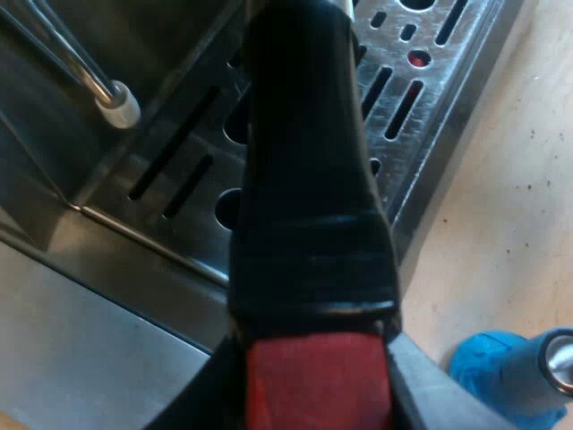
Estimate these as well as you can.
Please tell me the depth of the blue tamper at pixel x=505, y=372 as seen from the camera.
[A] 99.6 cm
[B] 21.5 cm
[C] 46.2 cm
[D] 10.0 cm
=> B
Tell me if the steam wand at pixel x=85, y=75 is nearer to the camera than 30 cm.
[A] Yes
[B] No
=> A
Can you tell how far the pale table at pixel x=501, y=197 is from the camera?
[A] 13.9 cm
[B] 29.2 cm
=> B
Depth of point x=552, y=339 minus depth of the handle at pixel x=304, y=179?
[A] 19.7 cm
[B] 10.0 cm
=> B
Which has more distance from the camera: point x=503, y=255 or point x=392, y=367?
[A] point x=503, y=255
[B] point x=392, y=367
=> A
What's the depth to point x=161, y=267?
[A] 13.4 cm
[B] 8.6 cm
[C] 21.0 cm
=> C
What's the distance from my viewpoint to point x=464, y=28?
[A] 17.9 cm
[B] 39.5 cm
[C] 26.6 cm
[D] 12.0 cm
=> C
